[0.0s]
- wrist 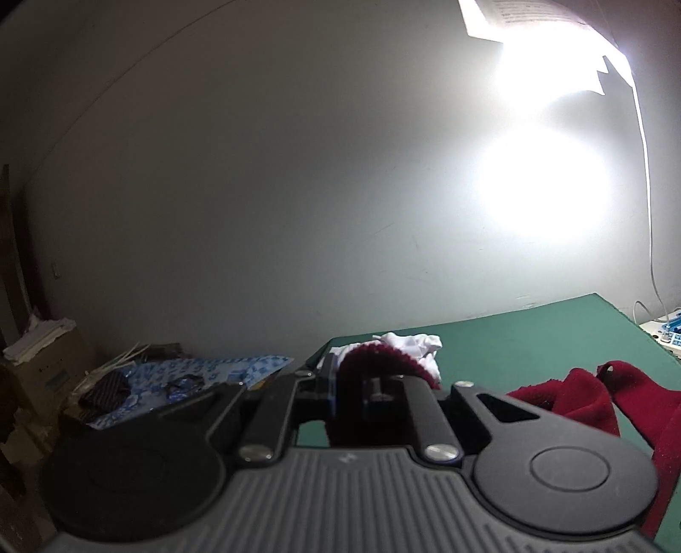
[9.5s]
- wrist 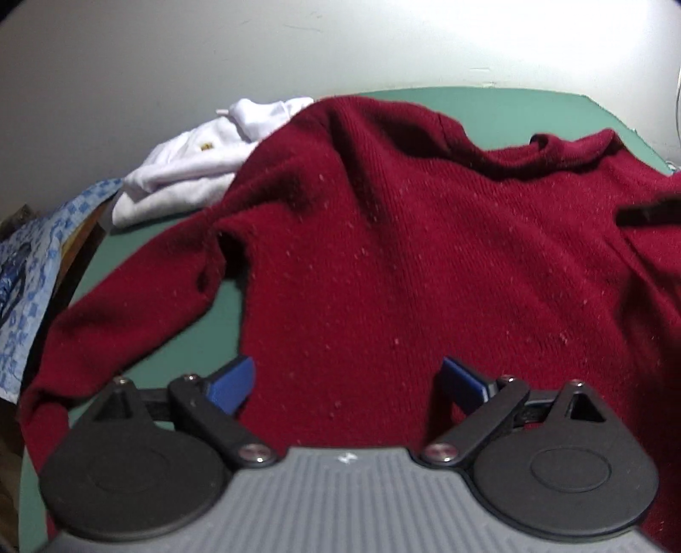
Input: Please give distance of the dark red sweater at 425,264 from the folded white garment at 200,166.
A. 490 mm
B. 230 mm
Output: B. 230 mm
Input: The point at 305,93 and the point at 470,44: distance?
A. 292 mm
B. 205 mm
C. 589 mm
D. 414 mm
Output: A. 292 mm
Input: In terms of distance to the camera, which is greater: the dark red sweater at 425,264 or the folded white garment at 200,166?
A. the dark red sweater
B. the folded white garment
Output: B. the folded white garment
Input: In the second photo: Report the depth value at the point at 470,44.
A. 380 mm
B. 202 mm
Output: A. 380 mm
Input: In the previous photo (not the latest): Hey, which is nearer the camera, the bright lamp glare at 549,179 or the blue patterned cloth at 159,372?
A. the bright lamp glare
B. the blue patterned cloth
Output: A. the bright lamp glare
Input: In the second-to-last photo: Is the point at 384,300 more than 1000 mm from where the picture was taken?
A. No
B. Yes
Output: A. No
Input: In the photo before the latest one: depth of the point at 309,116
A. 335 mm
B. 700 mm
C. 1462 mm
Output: B. 700 mm
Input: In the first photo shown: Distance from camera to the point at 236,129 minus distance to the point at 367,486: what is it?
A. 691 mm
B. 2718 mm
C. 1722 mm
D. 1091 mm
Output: A. 691 mm
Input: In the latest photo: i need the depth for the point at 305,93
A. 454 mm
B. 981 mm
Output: A. 454 mm
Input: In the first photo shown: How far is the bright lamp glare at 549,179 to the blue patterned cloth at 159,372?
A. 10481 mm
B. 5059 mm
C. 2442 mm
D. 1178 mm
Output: D. 1178 mm
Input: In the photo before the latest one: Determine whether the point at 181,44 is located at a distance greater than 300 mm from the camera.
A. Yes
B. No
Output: A. Yes
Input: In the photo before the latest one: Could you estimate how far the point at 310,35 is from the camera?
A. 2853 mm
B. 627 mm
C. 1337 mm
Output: B. 627 mm
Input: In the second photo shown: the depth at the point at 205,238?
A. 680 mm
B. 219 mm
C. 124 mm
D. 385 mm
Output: B. 219 mm
